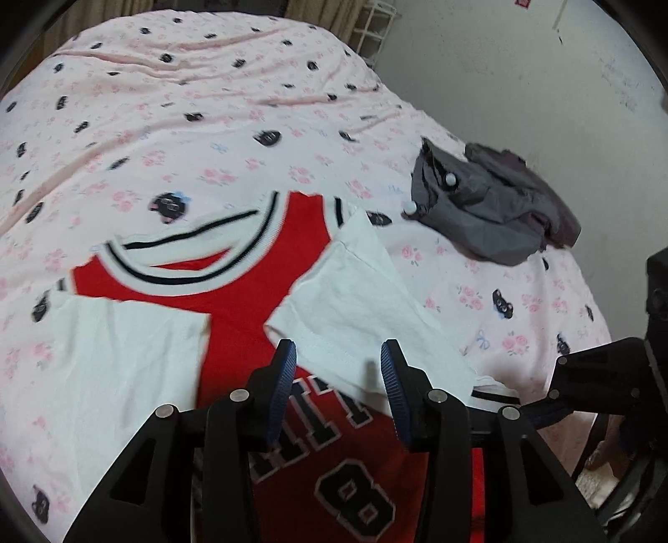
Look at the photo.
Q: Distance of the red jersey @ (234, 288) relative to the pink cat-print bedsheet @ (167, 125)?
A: Just about 249 mm.
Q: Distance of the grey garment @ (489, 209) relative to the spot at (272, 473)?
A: Just about 354 mm.
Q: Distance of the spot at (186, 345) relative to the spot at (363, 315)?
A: Just about 101 mm.
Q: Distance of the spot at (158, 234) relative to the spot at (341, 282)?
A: Just about 132 mm.
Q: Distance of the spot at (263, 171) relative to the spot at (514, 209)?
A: Just about 312 mm.
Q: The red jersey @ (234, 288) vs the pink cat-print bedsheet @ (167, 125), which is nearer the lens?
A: The red jersey, by the look of it.
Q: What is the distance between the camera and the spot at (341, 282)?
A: The spot at (341, 282) sits about 161 mm away.
